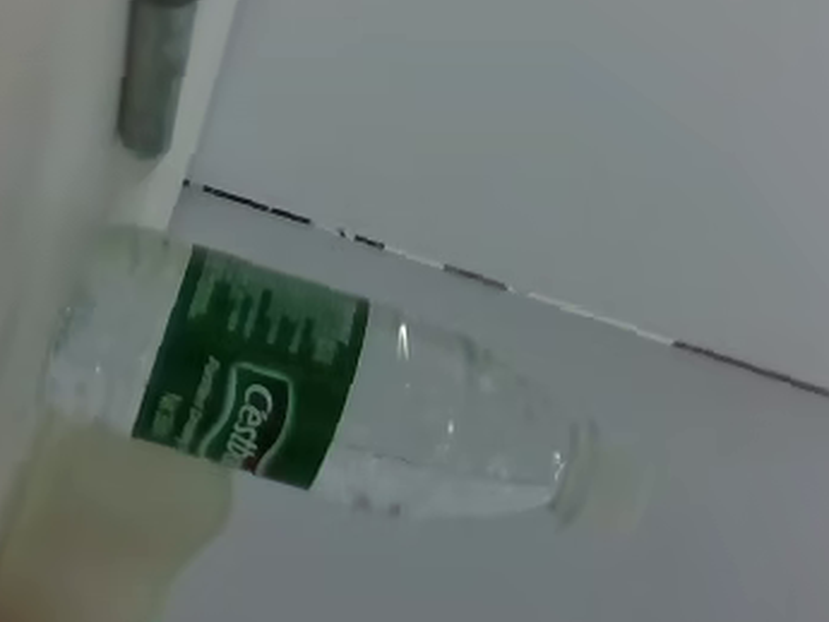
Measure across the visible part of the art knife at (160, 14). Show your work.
Real size ~ 1.4 cm
Opposite edges: (132, 11), (194, 19)
Size in pixels = sqrt((194 - 132)**2 + (19 - 11)**2) = 63 px
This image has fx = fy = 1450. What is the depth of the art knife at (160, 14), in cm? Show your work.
Depth = focal length * real size / size in pixels = 1450 * 1.4 / 63 = 32.2 cm
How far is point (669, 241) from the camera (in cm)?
95.5
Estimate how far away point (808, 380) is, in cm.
101.5
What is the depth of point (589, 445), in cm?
43.1
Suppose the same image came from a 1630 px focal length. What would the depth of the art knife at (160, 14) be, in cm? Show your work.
Depth = focal length * real size / size in pixels = 1630 * 1.4 / 63 = 36.2 cm
